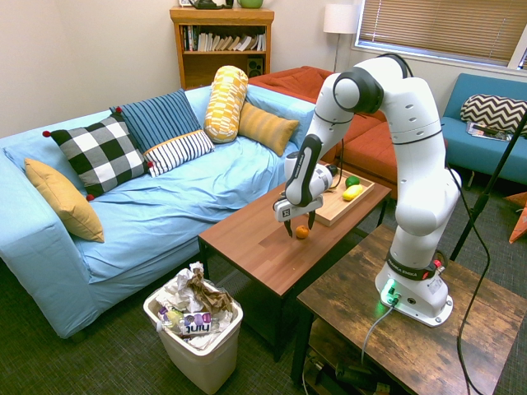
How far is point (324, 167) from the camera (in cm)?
109.1
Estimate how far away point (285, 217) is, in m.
1.22
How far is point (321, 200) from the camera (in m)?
1.25
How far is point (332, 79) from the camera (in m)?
0.86
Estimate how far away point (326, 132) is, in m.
0.92
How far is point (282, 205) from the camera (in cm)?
118.8
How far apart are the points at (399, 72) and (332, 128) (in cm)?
21.6
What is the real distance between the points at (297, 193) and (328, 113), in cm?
26.4
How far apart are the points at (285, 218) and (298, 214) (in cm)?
5.6
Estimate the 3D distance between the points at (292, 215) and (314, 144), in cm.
37.2
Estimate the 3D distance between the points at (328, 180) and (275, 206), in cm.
22.3
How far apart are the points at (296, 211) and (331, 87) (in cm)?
50.4
